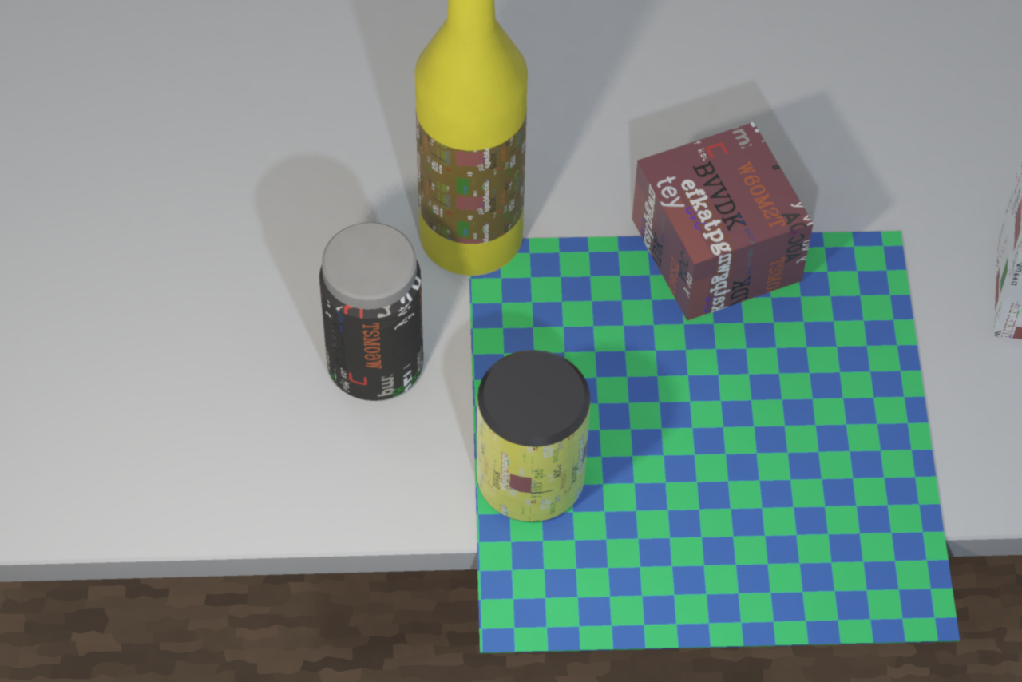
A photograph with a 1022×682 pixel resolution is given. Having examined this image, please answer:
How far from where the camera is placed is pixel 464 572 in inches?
106.90

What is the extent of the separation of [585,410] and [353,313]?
0.170 meters

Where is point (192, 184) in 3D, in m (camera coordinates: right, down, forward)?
(-0.237, -0.116, 1.858)

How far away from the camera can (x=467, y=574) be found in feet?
8.905

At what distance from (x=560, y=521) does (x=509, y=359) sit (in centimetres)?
13.1

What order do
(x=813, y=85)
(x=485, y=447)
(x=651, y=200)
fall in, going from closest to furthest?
1. (x=485, y=447)
2. (x=651, y=200)
3. (x=813, y=85)

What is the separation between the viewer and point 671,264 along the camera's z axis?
70.37 inches

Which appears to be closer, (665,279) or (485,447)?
(485,447)

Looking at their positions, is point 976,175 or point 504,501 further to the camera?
point 976,175

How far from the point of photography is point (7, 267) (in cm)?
181.6

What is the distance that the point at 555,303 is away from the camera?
180.3 centimetres

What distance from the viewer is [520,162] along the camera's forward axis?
68.33 inches

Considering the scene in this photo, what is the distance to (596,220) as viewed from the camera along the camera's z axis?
1.845m

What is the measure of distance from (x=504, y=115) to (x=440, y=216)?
4.84 inches

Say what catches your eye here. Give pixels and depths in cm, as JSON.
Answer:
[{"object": "box", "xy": [721, 220], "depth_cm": 175.4}, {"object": "jar", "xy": [372, 311], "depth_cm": 166.3}]

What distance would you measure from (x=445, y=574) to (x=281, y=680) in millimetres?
213

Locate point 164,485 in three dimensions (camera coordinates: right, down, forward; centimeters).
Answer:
(-23.8, 9.9, 172.0)

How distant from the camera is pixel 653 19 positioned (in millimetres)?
1950
